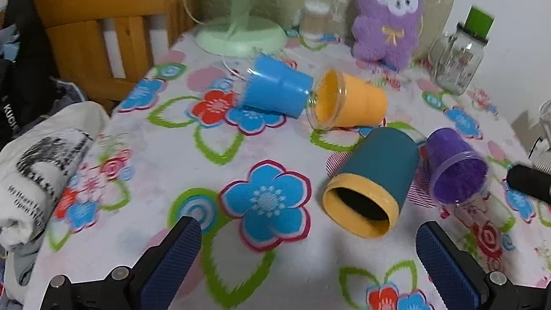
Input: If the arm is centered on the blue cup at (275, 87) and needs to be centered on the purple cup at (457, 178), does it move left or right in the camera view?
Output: right
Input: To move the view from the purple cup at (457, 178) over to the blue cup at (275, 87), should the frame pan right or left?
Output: left
